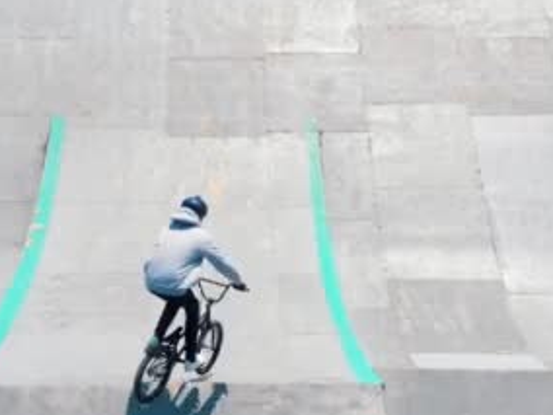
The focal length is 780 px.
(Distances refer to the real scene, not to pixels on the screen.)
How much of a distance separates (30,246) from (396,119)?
18.4 feet

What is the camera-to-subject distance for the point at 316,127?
1170 cm

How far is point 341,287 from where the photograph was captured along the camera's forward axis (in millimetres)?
10101

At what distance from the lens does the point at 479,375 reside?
8.11m

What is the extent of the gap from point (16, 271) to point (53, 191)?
1.36 meters

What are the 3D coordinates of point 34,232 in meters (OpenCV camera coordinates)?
(-3.25, 0.34, 10.27)

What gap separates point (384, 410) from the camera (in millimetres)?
7756

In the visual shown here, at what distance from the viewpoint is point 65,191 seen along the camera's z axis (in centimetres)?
1079

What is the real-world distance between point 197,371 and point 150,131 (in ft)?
16.0

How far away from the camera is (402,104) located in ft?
39.3

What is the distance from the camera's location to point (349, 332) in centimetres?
915

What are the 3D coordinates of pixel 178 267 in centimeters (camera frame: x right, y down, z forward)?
(-83, 51, 652)

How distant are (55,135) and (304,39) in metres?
4.22

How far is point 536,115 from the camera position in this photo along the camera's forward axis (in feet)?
38.9

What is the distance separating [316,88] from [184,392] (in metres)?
5.97

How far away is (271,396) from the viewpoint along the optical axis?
7.64 metres

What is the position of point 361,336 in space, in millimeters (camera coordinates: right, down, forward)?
(1004, 1538, 9386)

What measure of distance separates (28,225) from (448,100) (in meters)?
6.48
